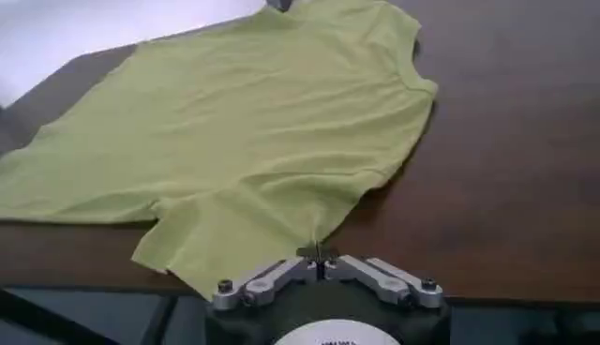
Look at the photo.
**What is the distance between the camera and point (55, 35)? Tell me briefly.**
That's 918 millimetres.

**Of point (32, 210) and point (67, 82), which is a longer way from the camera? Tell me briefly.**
Farther: point (67, 82)

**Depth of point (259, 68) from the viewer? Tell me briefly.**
470 millimetres, roughly.

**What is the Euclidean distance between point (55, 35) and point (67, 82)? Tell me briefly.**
Somewhere around 352 millimetres.

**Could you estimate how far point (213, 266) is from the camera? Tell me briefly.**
Roughly 235 millimetres from the viewpoint.

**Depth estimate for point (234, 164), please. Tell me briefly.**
322 millimetres or so.

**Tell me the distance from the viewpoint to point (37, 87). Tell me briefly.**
Roughly 742 millimetres.

